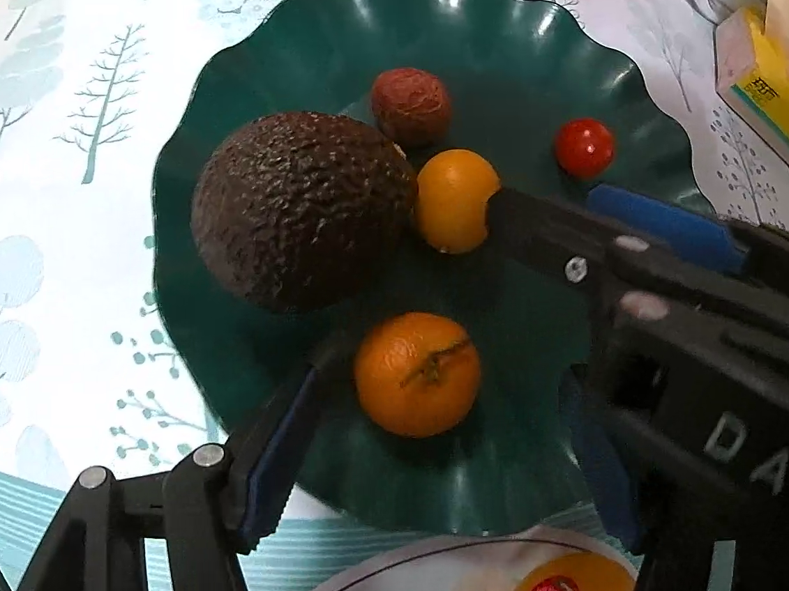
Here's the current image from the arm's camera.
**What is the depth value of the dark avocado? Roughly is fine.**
approx. 4 in

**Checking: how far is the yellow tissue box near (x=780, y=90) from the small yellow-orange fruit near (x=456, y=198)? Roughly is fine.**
approx. 11 in

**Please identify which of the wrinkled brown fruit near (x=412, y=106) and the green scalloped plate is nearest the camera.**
the wrinkled brown fruit

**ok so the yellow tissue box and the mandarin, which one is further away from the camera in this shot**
the yellow tissue box

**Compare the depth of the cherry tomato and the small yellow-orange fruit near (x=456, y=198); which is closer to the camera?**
the small yellow-orange fruit

